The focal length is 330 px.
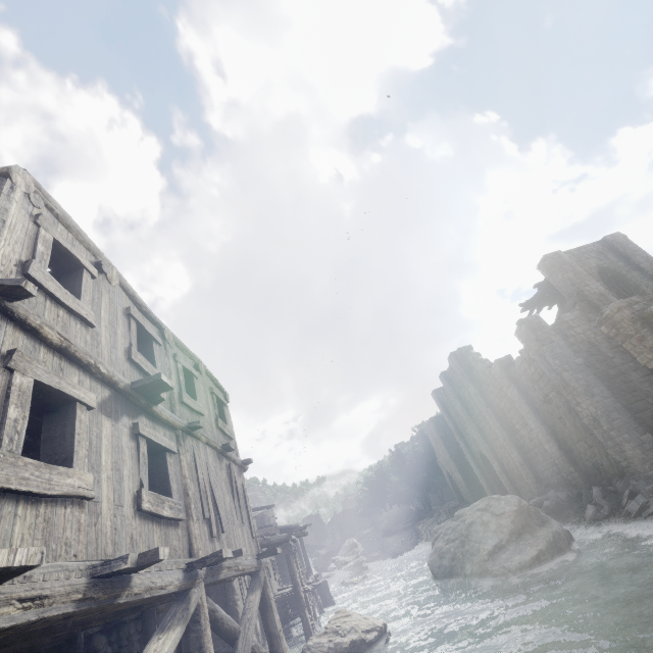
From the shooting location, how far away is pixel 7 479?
2.95 meters

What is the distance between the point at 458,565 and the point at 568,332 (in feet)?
46.9

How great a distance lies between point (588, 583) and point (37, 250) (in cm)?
1882

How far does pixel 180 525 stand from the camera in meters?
5.78

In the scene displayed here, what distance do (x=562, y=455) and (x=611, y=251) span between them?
14.2 m

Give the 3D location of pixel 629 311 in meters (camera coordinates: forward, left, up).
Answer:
(13.95, -12.92, 0.63)

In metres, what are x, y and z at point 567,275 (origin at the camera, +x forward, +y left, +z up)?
(21.12, -15.61, 3.27)

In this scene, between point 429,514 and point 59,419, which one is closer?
point 59,419

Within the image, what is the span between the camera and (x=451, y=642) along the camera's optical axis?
39.7 ft

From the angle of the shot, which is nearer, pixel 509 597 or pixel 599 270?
pixel 509 597

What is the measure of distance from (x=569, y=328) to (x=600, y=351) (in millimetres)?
1917

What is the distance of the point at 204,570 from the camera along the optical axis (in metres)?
5.79

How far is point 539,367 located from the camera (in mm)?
19969

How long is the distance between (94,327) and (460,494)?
152 ft

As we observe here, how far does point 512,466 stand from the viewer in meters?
26.8

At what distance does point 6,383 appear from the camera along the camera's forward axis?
3393 millimetres

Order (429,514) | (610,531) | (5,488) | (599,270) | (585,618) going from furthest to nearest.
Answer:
(429,514) → (599,270) → (610,531) → (585,618) → (5,488)

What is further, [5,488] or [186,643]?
[186,643]

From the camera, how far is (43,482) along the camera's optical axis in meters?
3.30

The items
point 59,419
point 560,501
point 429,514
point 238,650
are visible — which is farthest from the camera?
point 429,514

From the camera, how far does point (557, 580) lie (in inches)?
515

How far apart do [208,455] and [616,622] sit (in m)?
11.8

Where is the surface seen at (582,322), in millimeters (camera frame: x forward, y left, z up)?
(19438, -15216, 213)
